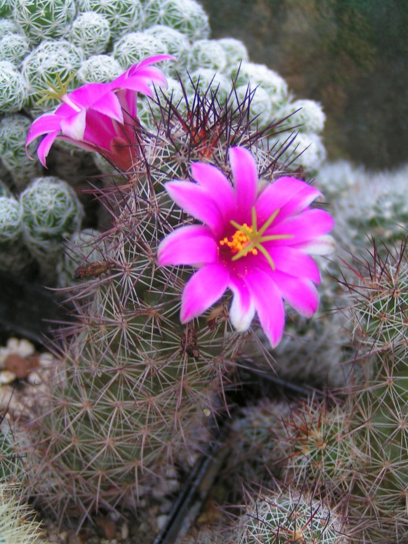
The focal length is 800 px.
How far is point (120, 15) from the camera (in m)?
0.24
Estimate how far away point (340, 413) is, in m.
0.20
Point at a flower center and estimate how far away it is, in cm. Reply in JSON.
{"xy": [252, 238], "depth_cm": 14.9}
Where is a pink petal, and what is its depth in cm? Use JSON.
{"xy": [267, 304], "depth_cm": 14.9}
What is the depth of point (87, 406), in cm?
19.0
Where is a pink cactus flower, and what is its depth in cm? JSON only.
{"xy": [247, 244], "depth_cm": 15.0}
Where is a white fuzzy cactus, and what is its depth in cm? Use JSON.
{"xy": [48, 215], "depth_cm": 23.1}
